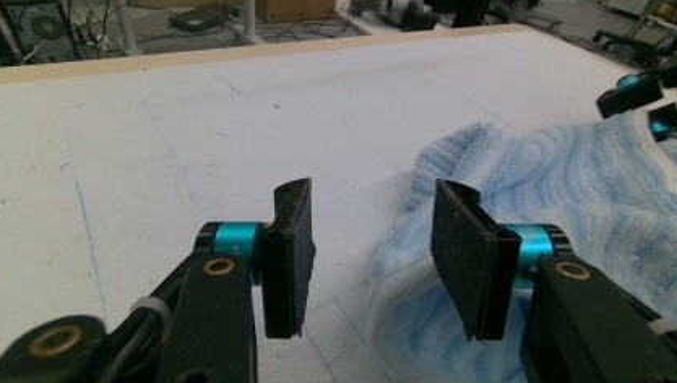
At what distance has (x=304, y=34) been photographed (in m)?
2.100

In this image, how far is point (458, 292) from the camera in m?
0.089

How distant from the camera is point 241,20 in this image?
80.91 inches

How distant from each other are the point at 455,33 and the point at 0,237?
1.816 ft

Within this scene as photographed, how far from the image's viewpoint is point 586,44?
291.8cm

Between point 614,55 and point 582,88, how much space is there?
3.204m

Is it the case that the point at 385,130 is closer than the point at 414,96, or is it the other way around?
the point at 385,130

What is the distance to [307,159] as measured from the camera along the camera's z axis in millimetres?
247

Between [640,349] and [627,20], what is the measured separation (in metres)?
4.557

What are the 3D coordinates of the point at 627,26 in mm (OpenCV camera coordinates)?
(2699, -1539, 3258)

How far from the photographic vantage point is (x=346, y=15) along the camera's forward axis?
7.745 ft

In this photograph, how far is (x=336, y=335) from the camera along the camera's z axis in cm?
15.8

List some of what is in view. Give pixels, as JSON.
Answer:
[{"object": "towel", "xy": [564, 184]}]

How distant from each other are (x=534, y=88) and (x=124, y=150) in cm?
42.1

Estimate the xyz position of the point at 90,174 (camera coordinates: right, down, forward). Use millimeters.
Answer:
(-147, -10, 207)

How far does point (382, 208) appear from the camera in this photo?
8.75 inches

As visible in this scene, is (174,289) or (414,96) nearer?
(174,289)

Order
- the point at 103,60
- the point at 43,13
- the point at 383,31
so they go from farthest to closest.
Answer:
the point at 383,31, the point at 43,13, the point at 103,60
